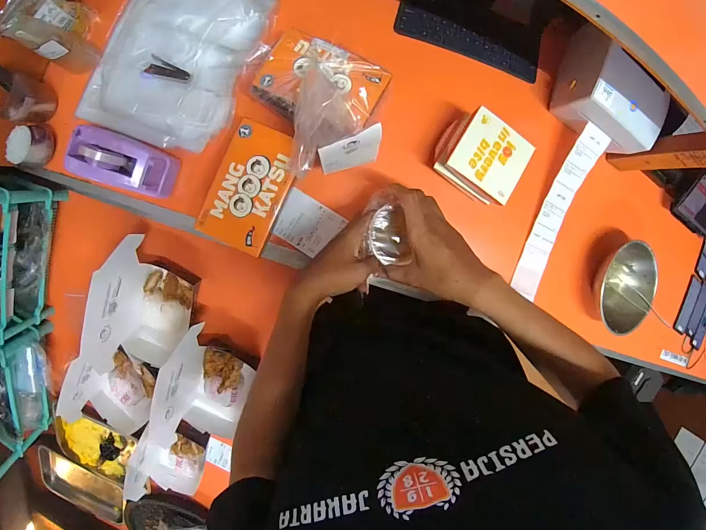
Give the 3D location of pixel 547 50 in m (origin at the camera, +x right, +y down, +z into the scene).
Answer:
(0.379, -0.426, 0.534)

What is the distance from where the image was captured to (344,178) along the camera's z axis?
0.551 metres

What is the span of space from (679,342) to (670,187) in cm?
48.2

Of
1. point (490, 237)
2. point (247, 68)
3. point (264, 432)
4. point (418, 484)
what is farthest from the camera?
point (490, 237)

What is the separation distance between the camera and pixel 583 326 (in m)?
0.654

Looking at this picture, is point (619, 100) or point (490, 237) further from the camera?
point (490, 237)

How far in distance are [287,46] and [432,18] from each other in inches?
10.75

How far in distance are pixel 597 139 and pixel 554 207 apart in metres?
0.157

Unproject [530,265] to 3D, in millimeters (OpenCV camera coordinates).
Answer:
(327, 0, 604)

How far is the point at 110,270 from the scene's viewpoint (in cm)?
49.6

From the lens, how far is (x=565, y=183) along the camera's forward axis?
55.6 cm

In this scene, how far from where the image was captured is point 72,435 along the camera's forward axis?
635mm

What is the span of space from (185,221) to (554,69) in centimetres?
73.9

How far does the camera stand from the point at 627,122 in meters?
0.433

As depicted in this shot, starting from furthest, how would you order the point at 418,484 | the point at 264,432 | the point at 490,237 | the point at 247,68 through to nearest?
the point at 490,237 > the point at 247,68 > the point at 264,432 > the point at 418,484

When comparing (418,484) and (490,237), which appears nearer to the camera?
(418,484)

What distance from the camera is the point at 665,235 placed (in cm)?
62.8

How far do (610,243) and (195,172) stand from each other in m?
0.836

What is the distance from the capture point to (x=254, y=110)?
19.68 inches

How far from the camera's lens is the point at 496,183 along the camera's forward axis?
0.483 metres

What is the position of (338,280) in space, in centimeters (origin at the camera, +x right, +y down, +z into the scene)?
(-1.7, 1.9, 44.4)

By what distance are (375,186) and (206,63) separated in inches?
13.46

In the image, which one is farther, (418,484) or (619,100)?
(619,100)
